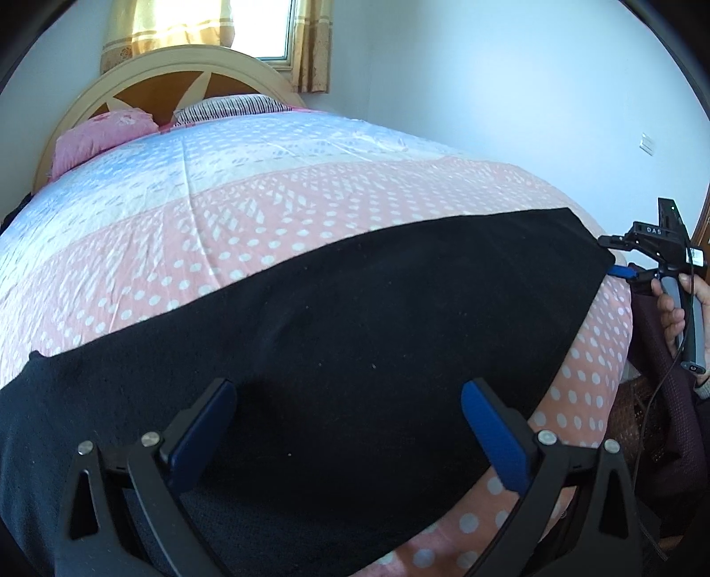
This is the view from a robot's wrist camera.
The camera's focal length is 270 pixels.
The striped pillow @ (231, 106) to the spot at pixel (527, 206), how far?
55.7 in

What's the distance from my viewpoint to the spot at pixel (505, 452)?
2.6 in

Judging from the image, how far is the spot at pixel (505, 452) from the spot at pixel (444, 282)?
4.8 in

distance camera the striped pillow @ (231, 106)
40.5 in

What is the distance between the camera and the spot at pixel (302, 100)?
57.8 in

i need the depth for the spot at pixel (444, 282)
6.8 in

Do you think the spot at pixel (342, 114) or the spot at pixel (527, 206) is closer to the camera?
The spot at pixel (527, 206)

